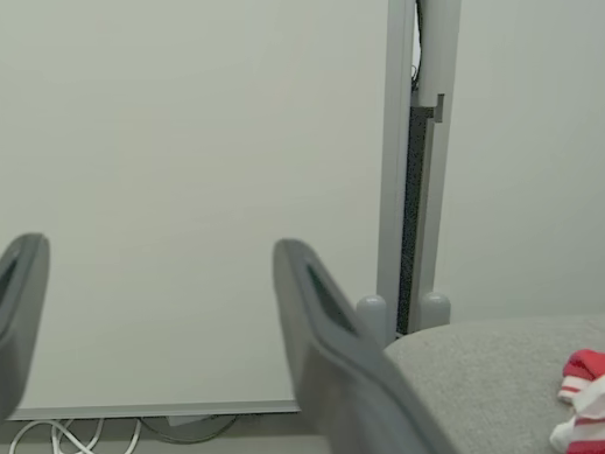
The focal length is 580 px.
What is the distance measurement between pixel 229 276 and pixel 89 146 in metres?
0.250

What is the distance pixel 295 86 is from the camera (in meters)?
0.693

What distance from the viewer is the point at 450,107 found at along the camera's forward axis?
0.732m

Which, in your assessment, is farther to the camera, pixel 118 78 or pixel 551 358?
pixel 118 78

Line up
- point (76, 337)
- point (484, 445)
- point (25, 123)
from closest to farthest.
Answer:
1. point (484, 445)
2. point (25, 123)
3. point (76, 337)

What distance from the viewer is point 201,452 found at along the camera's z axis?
843 mm

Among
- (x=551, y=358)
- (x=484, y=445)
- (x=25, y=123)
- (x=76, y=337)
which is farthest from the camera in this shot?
(x=76, y=337)

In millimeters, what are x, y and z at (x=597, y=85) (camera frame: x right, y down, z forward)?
(334, -164, 749)

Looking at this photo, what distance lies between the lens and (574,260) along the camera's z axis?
834 millimetres

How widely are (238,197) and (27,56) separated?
310mm

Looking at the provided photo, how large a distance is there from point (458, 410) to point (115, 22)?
52.3 centimetres

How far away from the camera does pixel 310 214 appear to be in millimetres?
753

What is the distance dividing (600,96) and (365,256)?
32.7 cm

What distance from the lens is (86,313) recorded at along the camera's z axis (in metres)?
0.749

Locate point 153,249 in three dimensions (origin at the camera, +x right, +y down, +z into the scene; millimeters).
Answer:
(-196, 30, 733)

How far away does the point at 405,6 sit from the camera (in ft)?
2.240

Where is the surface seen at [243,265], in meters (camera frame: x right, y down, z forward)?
(-0.080, 0.051, 0.762)

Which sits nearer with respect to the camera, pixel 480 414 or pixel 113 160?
pixel 480 414

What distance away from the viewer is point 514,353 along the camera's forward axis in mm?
480

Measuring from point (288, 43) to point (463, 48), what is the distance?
0.654ft

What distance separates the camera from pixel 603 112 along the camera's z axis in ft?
2.505

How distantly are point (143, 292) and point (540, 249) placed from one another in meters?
0.519

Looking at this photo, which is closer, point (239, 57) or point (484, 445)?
point (484, 445)
